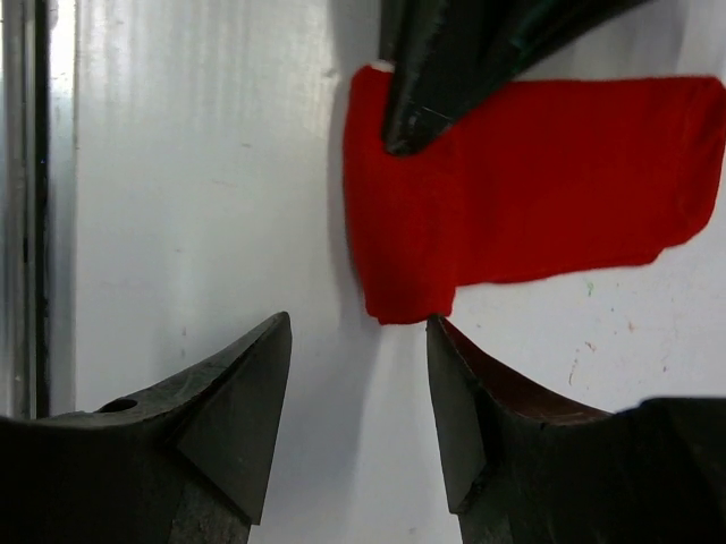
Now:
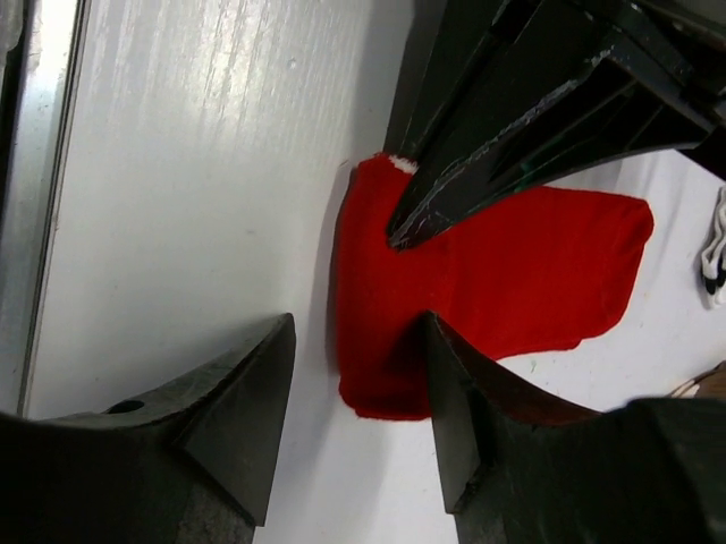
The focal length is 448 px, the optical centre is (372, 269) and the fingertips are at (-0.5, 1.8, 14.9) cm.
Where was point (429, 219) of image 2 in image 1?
[419, 116]
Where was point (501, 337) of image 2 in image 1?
[543, 251]
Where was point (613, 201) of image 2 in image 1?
[670, 85]
